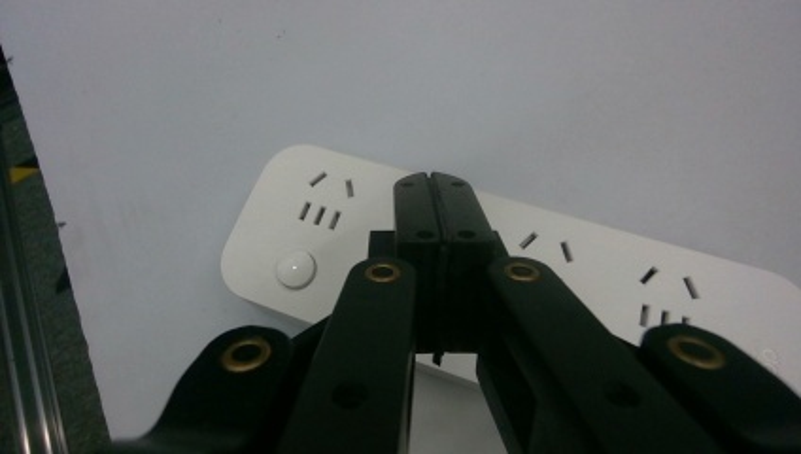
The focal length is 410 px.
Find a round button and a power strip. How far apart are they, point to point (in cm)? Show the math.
Round button: pixel (295, 269), depth ~ 15.1 cm
Power strip: pixel (647, 282), depth ~ 14.3 cm
Difference across the image ~ 12.5 cm
Depth difference = 15.1 - 14.3 = 0.8 cm
Straight-line distance = sqrt(difference across the image**2 + depth difference**2) = sqrt(12.5**2 + 0.8**2) = 12.5 cm
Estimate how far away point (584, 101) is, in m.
0.206
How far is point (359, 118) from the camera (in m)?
0.213
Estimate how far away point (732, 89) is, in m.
0.201
